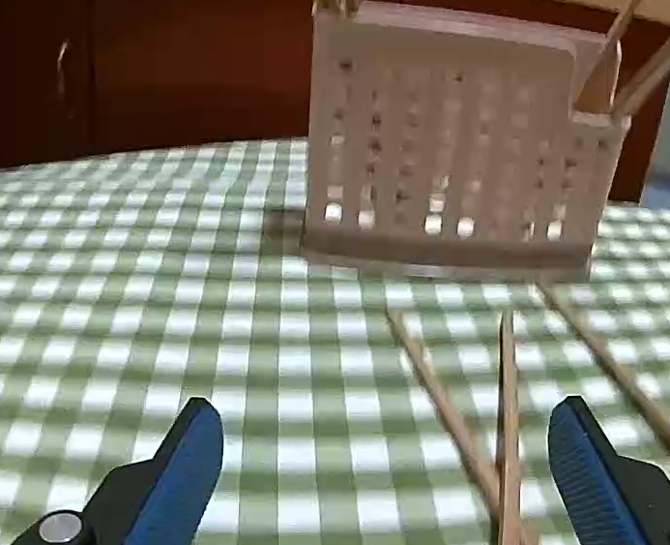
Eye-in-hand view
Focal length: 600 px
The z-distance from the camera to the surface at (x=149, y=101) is 66.9 cm.
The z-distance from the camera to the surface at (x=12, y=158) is 69.8 cm.
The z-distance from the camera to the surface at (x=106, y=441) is 22.1 cm.
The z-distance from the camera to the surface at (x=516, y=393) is 25.5 cm.
